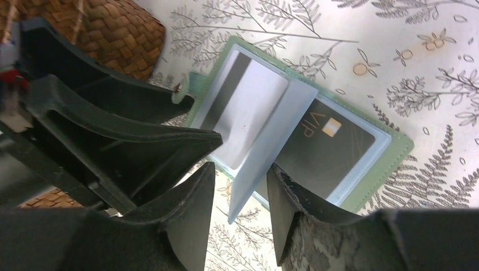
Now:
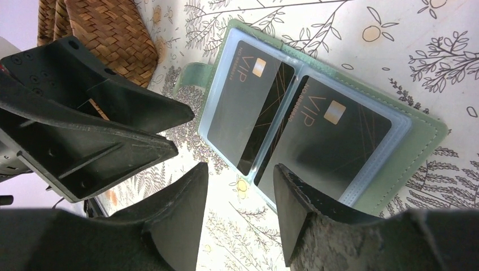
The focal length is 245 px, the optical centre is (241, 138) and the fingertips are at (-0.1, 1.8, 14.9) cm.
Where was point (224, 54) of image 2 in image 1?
[224, 66]
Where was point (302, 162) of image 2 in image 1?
[298, 165]
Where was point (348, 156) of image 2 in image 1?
[340, 162]
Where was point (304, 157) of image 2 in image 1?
[301, 161]
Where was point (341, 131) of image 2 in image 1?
[335, 142]
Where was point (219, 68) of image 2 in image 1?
[218, 78]
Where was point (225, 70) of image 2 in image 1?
[224, 81]
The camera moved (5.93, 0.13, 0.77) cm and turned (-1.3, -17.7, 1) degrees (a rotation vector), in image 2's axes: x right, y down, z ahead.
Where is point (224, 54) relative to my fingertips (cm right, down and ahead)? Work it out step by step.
In image 1: (224, 66)
Lens distortion: small
Corrected for the turn = (224, 66) rotated by (1.3, 17.7, -1) degrees = (300, 58)
Disparity in x = 300 - 224 = 76 px
Pixels from centre = 300 - 241 = 59 px
Depth = (focal length · move right - pixels from centre · move ahead) / disparity = (245 · 5.93 - 59 · 0.77) / 76 = (1452.85 - 45.43) / 76 = 1407.42 / 76 = 18.5 cm
Right of the camera = (x - centre x) · depth / focal length = (224 - 241) · 18.5 / 245 = -1.3 cm
Down from the camera = (y - centre y) · depth / focal length = (54 - 138) · 18.5 / 245 = -6.3 cm
From the fingertips = (right, down, depth) - fingertips = (-1.3, -6.3, 18.5) - (-0.1, 1.8, 14.9) = (-1.2, -8.1, 3.6) cm
Would closing now pinch that exact spot? no
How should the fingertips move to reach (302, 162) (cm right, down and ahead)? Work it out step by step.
In image 1: (298, 165)
Lens distortion: small
Corrected for the turn = (298, 165) rotated by (1.3, 17.7, -1) degrees = (387, 161)
Disparity in x = 387 - 302 = 85 px
Pixels from centre = 387 - 241 = 146 px
Depth = (focal length · move right - pixels from centre · move ahead) / disparity = (245 · 5.93 - 146 · 0.77) / 85 = (1452.85 - 112.42) / 85 = 1340.43 / 85 = 15.8 cm
Right of the camera = (x - centre x) · depth / focal length = (302 - 241) · 15.8 / 245 = 3.9 cm
Down from the camera = (y - centre y) · depth / focal length = (162 - 138) · 15.8 / 245 = 1.5 cm
From the fingertips = (right, down, depth) - fingertips = (3.9, 1.5, 15.8) - (-0.1, 1.8, 14.9) = (4.0, -0.3, 0.9) cm
Would closing now pinch that exact spot? maybe
